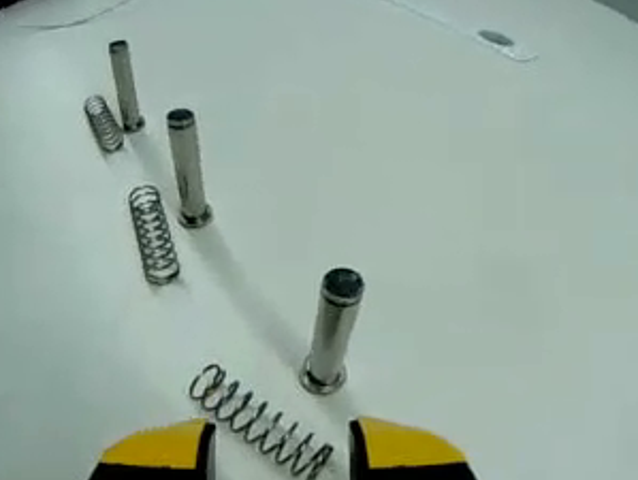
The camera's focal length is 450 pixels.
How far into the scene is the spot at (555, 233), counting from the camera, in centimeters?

It's about 22.3 centimeters away.

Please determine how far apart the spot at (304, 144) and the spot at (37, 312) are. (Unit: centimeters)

Somewhere around 17.0 centimeters.

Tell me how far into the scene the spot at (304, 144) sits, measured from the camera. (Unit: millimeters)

Estimated at 257 millimeters.

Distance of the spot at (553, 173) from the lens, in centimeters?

Maybe 26.1 centimeters.

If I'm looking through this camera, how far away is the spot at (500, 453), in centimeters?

I'd estimate 14.3 centimeters.

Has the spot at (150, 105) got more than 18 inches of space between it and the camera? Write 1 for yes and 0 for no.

0

